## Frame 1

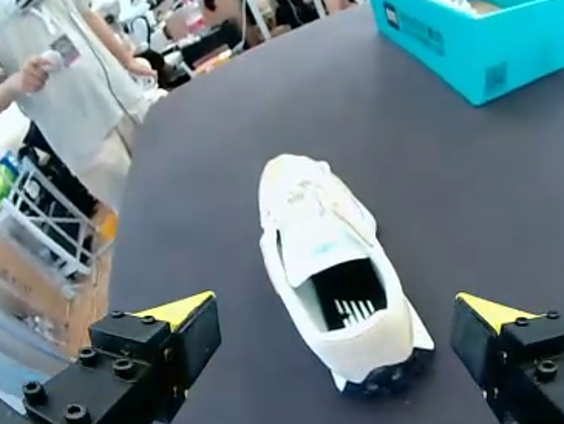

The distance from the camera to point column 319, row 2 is 221 cm.
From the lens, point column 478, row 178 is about 33 cm away.
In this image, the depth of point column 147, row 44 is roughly 268 cm.
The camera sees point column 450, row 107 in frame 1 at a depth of 41 cm.
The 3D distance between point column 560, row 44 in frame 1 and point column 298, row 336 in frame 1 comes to 56 cm.
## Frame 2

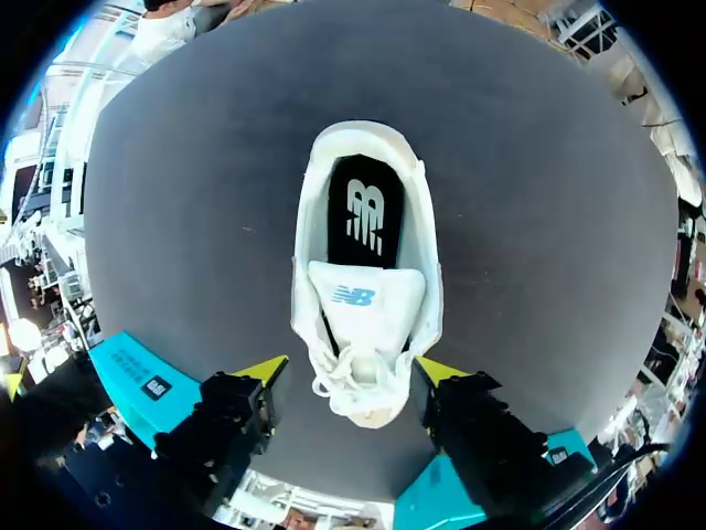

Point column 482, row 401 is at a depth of 7 cm.
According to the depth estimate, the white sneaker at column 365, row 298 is 13 cm from the camera.
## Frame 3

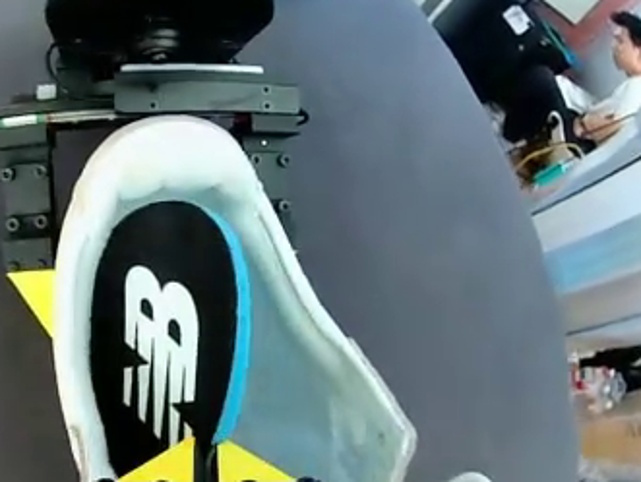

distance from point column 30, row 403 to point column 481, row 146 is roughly 43 cm
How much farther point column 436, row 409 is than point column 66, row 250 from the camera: 15 cm.
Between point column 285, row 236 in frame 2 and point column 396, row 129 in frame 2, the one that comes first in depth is point column 396, row 129 in frame 2.
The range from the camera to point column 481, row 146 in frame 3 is 39 cm.
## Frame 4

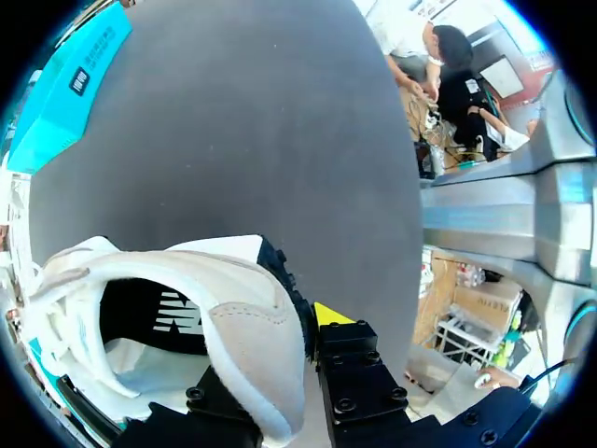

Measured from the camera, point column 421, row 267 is 32 cm away.
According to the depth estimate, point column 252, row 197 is 25 cm from the camera.
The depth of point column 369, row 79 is 28 cm.
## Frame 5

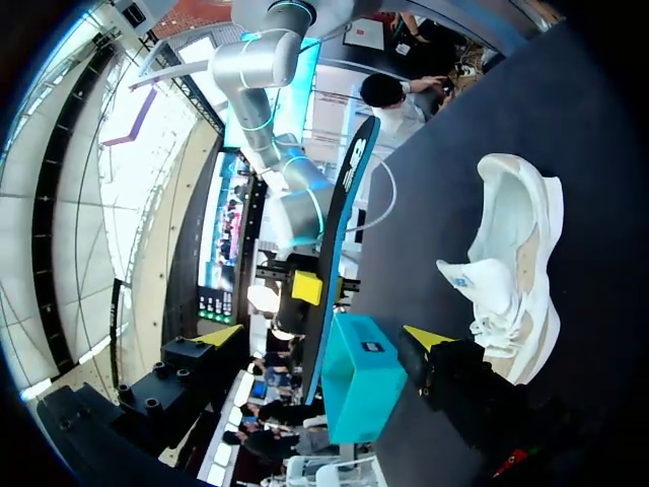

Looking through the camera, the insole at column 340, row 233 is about 14 cm away.
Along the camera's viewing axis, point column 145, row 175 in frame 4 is 21 cm out.
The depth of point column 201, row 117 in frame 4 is 23 cm.
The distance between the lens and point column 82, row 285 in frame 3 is 11 cm.
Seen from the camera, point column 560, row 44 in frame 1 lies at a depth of 31 cm.
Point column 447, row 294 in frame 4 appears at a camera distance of 139 cm.
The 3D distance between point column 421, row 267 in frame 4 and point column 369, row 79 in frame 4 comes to 38 cm.
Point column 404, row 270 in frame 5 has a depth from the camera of 57 cm.
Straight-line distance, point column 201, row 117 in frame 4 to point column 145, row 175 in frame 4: 12 cm.
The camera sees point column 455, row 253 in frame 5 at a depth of 36 cm.
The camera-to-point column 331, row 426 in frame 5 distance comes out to 49 cm.
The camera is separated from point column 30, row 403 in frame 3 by 14 cm.
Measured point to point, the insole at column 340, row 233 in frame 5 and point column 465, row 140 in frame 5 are 40 cm apart.
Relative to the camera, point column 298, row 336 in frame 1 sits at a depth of 32 cm.
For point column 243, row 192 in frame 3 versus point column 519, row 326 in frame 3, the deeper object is point column 519, row 326 in frame 3.
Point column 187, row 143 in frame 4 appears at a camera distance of 23 cm.
